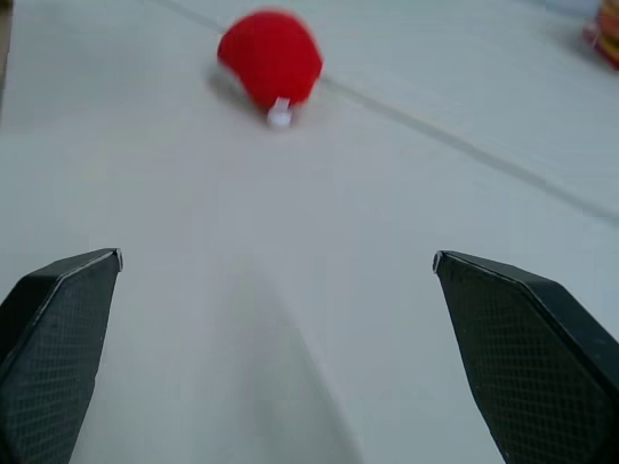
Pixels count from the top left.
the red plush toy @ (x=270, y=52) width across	4.7 cm.
